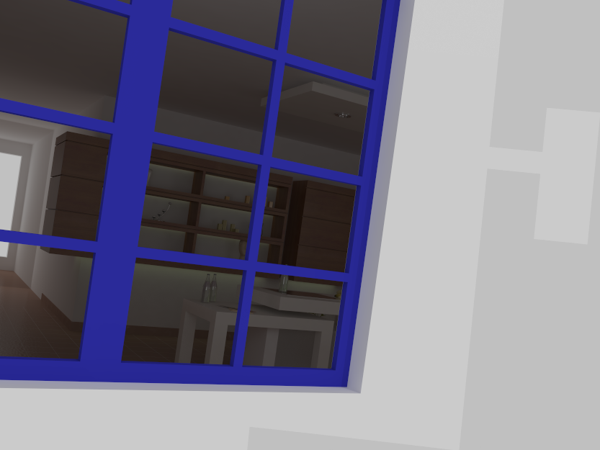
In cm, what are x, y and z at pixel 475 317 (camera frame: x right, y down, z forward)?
(66, 34, 237)

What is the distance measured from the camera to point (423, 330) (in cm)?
225

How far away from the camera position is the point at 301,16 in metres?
3.71

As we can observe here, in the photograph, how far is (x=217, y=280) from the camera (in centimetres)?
743

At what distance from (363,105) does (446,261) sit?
294cm

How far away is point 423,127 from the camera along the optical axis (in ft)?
7.30

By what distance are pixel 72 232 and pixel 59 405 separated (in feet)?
16.1

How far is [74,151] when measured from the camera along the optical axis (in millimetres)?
6276

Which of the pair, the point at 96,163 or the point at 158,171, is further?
the point at 158,171

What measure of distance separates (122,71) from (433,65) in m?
1.06

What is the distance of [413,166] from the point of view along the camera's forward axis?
221 cm

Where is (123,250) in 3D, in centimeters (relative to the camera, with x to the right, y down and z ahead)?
(-50, 7, 182)

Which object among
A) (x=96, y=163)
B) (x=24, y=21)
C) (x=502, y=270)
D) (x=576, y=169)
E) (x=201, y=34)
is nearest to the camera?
(x=201, y=34)

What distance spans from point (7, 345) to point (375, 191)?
4463mm

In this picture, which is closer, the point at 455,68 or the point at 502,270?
the point at 455,68

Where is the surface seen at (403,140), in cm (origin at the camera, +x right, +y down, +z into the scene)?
(35, -29, 218)

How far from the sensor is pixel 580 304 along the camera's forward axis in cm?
265

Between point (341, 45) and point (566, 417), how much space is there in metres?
2.59

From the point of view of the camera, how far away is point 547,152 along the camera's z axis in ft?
8.29

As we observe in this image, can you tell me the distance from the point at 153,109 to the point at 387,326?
3.43 feet

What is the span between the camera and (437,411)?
2300 mm

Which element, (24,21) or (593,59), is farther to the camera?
(24,21)

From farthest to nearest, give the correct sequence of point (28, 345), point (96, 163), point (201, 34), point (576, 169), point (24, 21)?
1. point (96, 163)
2. point (28, 345)
3. point (24, 21)
4. point (576, 169)
5. point (201, 34)
